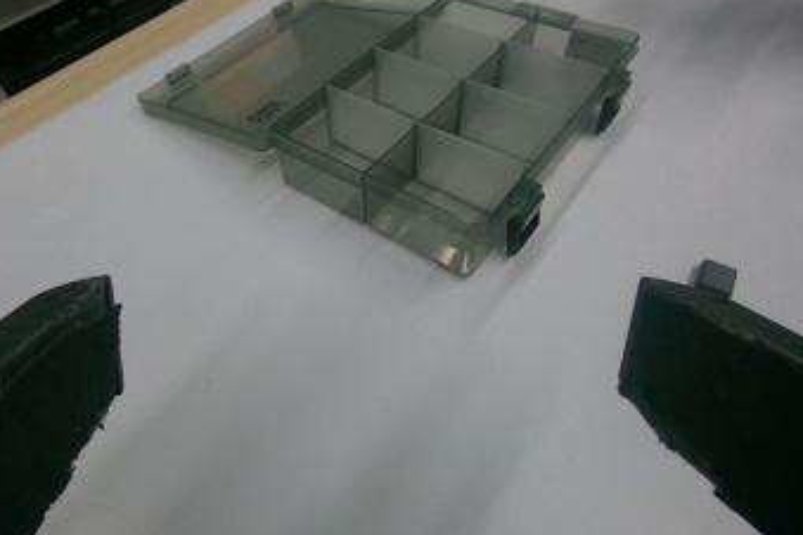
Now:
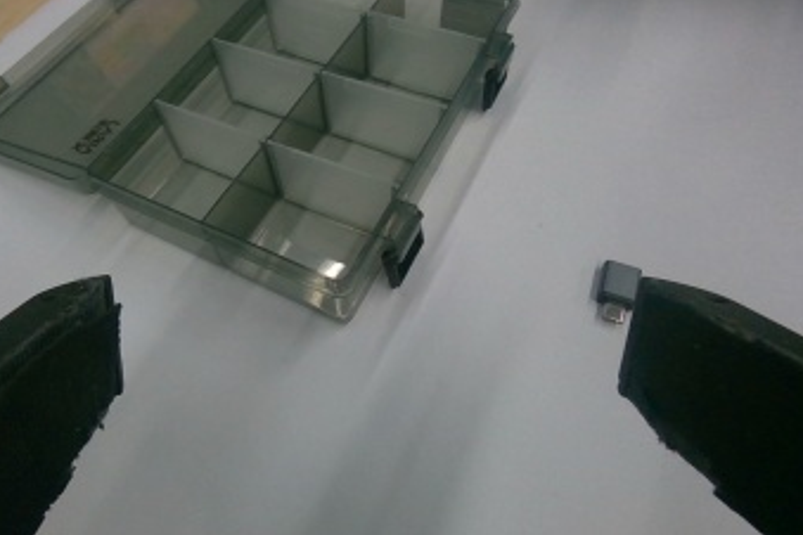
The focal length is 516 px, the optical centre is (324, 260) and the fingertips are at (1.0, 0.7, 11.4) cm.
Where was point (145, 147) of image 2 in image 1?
[309, 123]
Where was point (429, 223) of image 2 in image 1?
[545, 211]
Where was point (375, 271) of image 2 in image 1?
[499, 235]
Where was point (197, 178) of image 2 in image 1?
[345, 154]
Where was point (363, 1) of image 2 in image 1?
[501, 34]
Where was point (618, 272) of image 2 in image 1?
[715, 270]
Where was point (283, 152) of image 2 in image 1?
[430, 134]
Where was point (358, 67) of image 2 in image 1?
[491, 84]
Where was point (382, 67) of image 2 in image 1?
[510, 89]
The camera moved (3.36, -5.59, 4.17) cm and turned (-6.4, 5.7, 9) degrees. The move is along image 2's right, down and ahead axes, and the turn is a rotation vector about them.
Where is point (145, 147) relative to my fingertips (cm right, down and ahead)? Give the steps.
In image 1: (309, 123)
Lens distortion: small
Corrected for the turn = (309, 123) rotated by (6.4, -5.7, -9) degrees = (229, 66)
Shift in x = 229 - 145 = 84 px
Pixels from centre = 229 - 324 = -95 px
Depth = (focal length × move right - pixels from centre × move ahead) / shift = (516 × 3.36 - (-95) × 4.17) / 84 = (1733.76 - (-396.15)) / 84 = 2129.91 / 84 = 25.4 cm
Right of the camera = (x - centre x) × depth / focal length = (145 - 324) × 25.4 / 516 = -8.8 cm
Down from the camera = (y - centre y) × depth / focal length = (147 - 260) × 25.4 / 516 = -5.6 cm
From the fingertips = (right, down, depth) - fingertips = (-8.8, -5.6, 25.4) - (1.0, 0.7, 11.4) = (-9.8, -6.3, 14.0) cm
Would closing now pinch that exact spot? no
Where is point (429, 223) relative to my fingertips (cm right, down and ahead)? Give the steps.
In image 1: (545, 211)
Lens distortion: small
Corrected for the turn = (545, 211) rotated by (6.4, -5.7, -9) degrees = (476, 125)
Shift in y = 125 - 223 = -98 px
Pixels from centre = 125 - 260 = -135 px
Depth = (focal length × move down - pixels from centre × move ahead) / shift = (516 × (-5.59) - (-135) × 4.17) / (-98) = (-2884.44 - (-562.95)) / (-98) = -2321.49 / (-98) = 23.7 cm
Right of the camera = (x - centre x) × depth / focal length = (429 - 324) × 23.7 / 516 = 4.8 cm
Down from the camera = (y - centre y) × depth / focal length = (223 - 260) × 23.7 / 516 = -1.7 cm
From the fingertips = (right, down, depth) - fingertips = (4.8, -1.7, 23.7) - (1.0, 0.7, 11.4) = (3.8, -2.4, 12.3) cm
Would closing now pinch that exact spot? no
